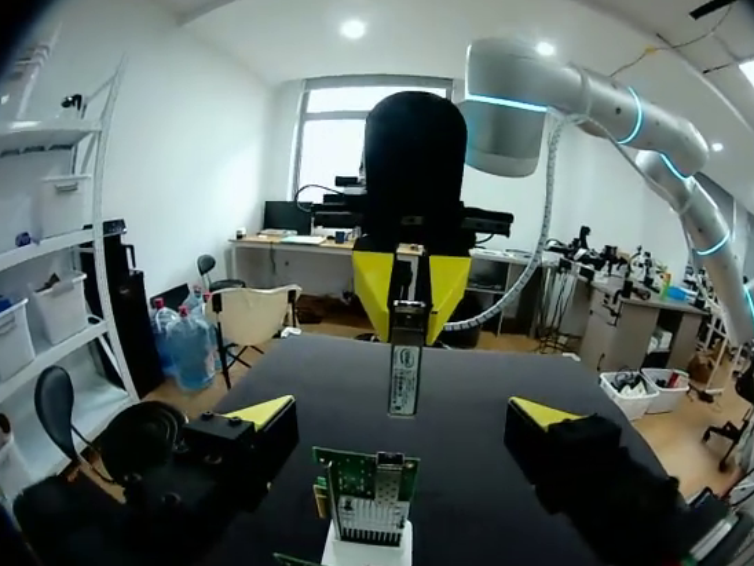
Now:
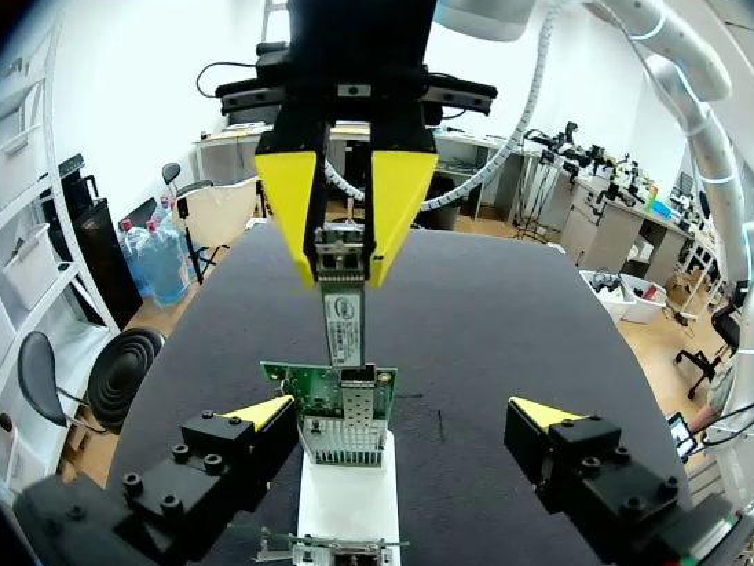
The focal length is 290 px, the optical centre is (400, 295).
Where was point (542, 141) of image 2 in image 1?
[559, 249]
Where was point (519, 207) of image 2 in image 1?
[540, 318]
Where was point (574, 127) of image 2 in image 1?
[587, 231]
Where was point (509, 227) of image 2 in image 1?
[532, 340]
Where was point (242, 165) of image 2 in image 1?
[274, 272]
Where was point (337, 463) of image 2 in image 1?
[361, 540]
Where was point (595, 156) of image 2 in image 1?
[608, 256]
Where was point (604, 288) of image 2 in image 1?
[626, 386]
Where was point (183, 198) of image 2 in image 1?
[218, 294]
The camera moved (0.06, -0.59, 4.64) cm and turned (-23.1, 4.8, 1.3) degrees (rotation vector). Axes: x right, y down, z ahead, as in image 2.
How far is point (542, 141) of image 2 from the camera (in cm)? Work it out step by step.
In image 1: (559, 249)
Lens distortion: too large to triangulate
Depth: about 182.5 cm
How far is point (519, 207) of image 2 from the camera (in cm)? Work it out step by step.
In image 1: (540, 318)
Lens distortion: too large to triangulate
Depth: about 246.5 cm
